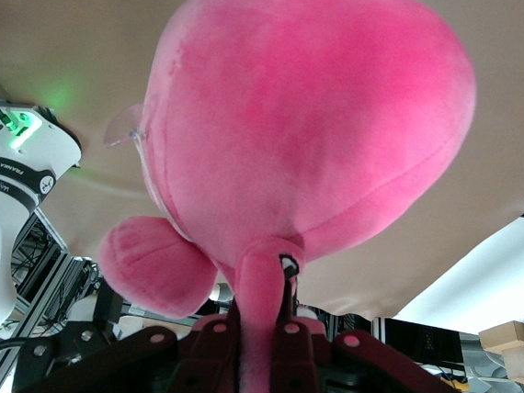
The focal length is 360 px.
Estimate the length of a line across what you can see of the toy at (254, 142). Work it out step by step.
Physical span ≈ 12.8 cm
Endpoints: (152, 62), (374, 235)
Span in the image = √((374 - 152)² + (235 - 62)²) = 281 px
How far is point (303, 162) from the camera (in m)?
0.15
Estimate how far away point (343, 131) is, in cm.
14.8
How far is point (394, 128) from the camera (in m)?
0.15
